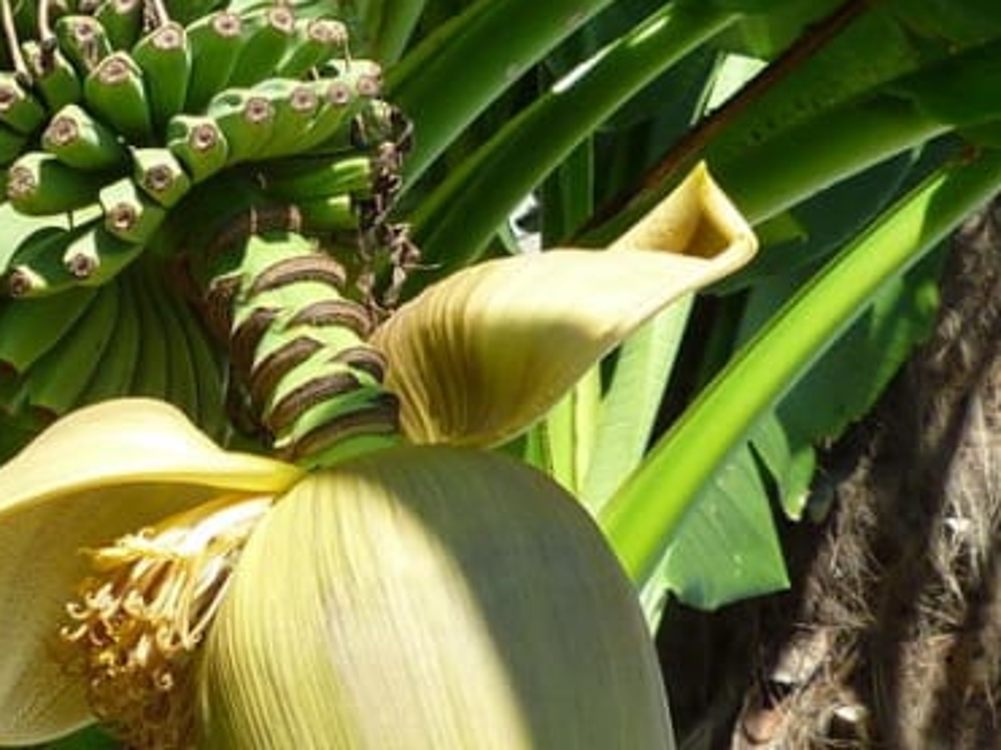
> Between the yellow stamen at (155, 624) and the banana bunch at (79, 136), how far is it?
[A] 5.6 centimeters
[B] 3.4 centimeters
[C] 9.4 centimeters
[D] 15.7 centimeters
[D]
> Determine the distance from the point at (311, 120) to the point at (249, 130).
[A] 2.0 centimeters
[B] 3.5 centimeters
[A]
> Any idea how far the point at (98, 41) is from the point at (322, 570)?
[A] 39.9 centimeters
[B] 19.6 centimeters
[B]
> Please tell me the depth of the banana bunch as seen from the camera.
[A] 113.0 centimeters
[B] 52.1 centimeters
[A]
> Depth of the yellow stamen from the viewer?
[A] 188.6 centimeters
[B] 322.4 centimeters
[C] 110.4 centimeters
[C]
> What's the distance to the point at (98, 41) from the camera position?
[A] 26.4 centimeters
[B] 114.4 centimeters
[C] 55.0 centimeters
[B]
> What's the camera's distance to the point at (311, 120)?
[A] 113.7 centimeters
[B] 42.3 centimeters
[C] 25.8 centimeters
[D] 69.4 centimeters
[A]
